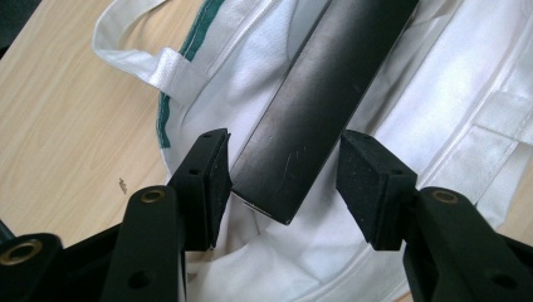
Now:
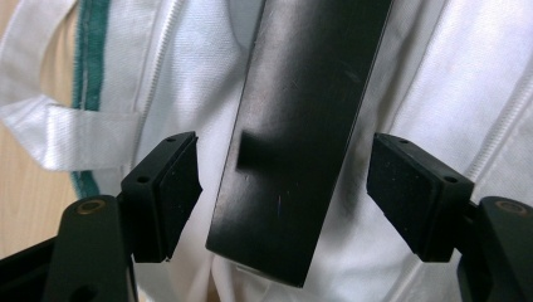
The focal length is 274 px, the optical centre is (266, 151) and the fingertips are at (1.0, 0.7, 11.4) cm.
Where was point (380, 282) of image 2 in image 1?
[340, 256]
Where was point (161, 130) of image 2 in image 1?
[214, 95]
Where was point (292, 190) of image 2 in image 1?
[293, 159]
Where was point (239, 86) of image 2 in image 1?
[278, 81]
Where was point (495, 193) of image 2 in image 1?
[440, 186]
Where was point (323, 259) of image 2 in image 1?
[300, 234]
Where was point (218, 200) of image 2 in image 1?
[244, 149]
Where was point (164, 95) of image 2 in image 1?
[226, 71]
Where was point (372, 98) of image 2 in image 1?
[363, 119]
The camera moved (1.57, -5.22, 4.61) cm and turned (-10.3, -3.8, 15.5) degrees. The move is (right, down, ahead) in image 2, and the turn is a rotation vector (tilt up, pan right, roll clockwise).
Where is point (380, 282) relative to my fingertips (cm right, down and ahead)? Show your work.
Same point in image 1: (340, 256)
Lens distortion: small
Corrected for the turn = (340, 256) rotated by (10.3, 3.8, -15.5) degrees = (375, 180)
Parallax in y = 180 - 282 = -102 px
Pixels from centre = 180 - 151 = 29 px
Depth = (focal length × move down - pixels from centre × move ahead) / parallax = (274 × (-5.22) - 29 × 4.61) / (-102) = (-1430.28 - 133.69) / (-102) = -1563.97 / (-102) = 15.3 cm
Right of the camera = (x - centre x) × depth / focal length = (380 - 266) × 15.3 / 274 = 6.4 cm
Down from the camera = (y - centre y) × depth / focal length = (282 - 151) × 15.3 / 274 = 7.3 cm
From the fingertips = (right, down, depth) - fingertips = (6.4, 7.3, 15.3) - (1.0, 0.7, 11.4) = (5.4, 6.6, 3.9) cm
Between the fingers? no
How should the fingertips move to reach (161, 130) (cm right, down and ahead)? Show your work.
Same point in image 1: (214, 95)
Lens distortion: small
Corrected for the turn = (214, 95) rotated by (10.3, 3.8, -15.5) degrees = (210, 57)
Parallax in y = 57 - 130 = -73 px
Pixels from centre = 57 - 151 = -94 px
Depth = (focal length × move down - pixels from centre × move ahead) / parallax = (274 × (-5.22) - (-94) × 4.61) / (-73) = (-1430.28 - (-433.34)) / (-73) = -996.94 / (-73) = 13.7 cm
Right of the camera = (x - centre x) × depth / focal length = (161 - 266) × 13.7 / 274 = -5.2 cm
Down from the camera = (y - centre y) × depth / focal length = (130 - 151) × 13.7 / 274 = -1.1 cm
From the fingertips = (right, down, depth) - fingertips = (-5.2, -1.1, 13.7) - (1.0, 0.7, 11.4) = (-6.2, -1.8, 2.3) cm
Between the fingers? no
